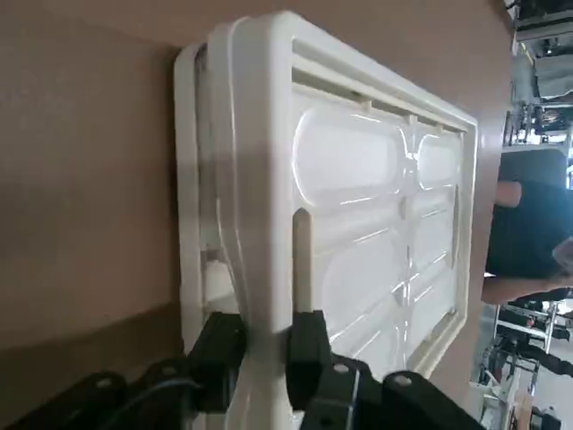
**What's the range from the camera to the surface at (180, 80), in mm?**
163 mm

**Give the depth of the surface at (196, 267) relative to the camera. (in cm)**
17.4 cm

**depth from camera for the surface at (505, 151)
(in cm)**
129.2 cm

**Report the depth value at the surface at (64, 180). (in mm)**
142 mm

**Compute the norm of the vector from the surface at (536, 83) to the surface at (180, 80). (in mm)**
6903 mm

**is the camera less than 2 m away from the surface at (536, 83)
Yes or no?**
No

